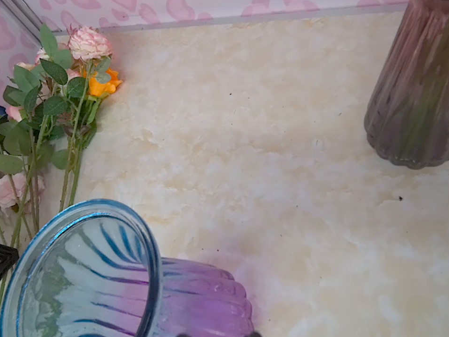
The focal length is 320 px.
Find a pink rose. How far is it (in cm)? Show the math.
Position in the image: (90, 46)
Endpoints: (69, 46), (107, 39)
Size in the image = sqrt((107 - 69)**2 + (46 - 39)**2) = 39 px
Physical size ~ 6.2 cm
Distance from the camera = focal length * physical size / size in the image = 320 * 6.2 / 39 = 50.9 cm
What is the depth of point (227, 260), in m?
0.376
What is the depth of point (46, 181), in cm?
53.7
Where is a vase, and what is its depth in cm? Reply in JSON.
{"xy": [433, 79], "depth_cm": 25.9}
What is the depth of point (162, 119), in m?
0.510
